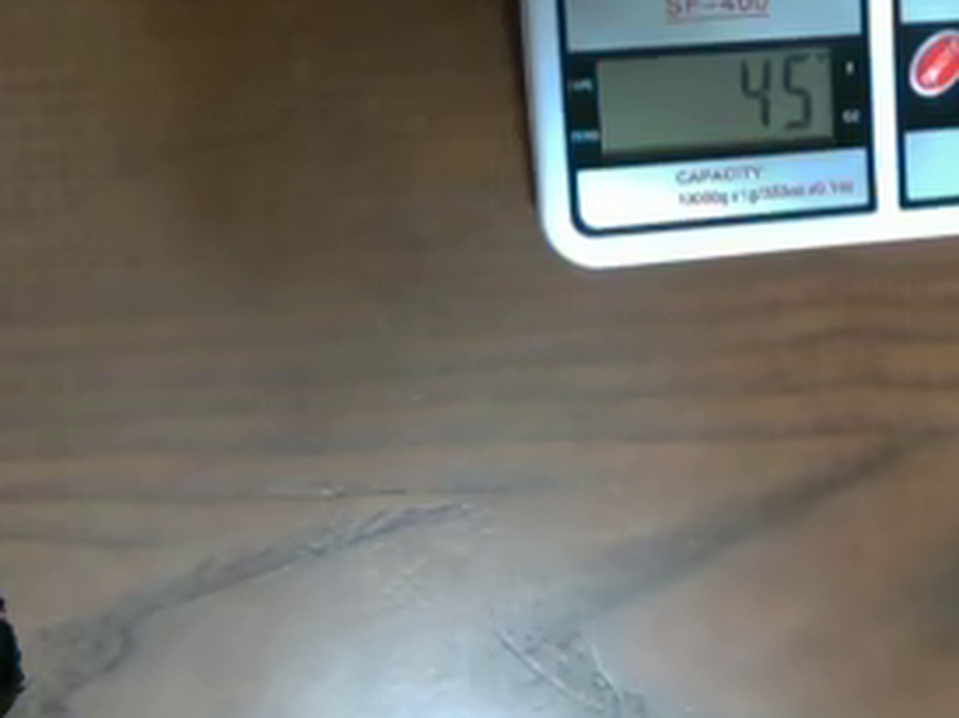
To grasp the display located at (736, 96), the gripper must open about 1.9 cm.
